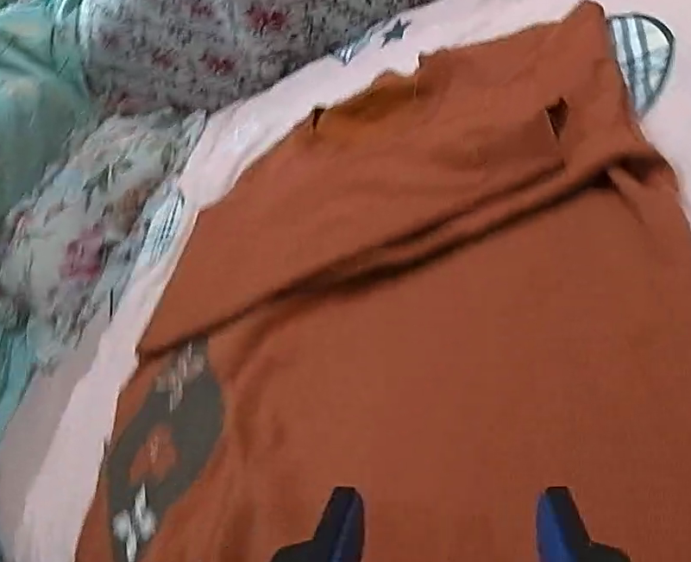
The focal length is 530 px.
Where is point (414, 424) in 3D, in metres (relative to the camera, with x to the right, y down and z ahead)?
(0.030, 0.064, 0.232)

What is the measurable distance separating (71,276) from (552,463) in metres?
0.773

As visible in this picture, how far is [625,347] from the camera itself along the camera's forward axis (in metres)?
0.173

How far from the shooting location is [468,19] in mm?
475

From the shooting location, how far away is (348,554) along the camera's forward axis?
9.4cm

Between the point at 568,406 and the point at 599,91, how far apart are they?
20.6cm

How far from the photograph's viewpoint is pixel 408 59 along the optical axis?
502mm

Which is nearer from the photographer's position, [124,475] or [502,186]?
[502,186]

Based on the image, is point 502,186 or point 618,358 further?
point 502,186

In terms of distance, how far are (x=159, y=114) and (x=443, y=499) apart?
83.6cm

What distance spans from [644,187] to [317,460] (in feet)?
0.684

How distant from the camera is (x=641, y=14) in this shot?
31.8 centimetres

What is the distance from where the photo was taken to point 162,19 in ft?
2.276

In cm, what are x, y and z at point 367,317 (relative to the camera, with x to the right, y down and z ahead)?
(1.3, 2.1, 31.3)

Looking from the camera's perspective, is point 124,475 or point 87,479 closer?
point 124,475

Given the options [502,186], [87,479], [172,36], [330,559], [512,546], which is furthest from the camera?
[172,36]

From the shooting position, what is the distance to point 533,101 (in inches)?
12.89

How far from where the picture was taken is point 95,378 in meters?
0.584

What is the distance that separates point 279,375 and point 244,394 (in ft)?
0.092

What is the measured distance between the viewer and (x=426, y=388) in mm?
241

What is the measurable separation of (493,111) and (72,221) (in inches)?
26.45

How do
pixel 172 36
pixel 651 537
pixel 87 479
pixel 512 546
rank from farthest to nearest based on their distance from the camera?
pixel 172 36 > pixel 87 479 > pixel 512 546 > pixel 651 537

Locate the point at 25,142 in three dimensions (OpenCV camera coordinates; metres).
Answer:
(-0.552, -0.252, 0.771)
